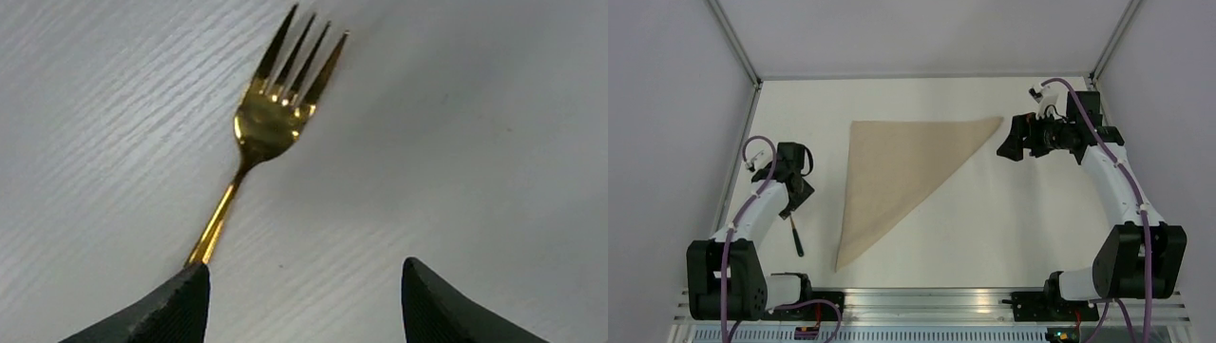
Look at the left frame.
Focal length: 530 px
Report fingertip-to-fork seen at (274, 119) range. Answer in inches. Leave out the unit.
2.4
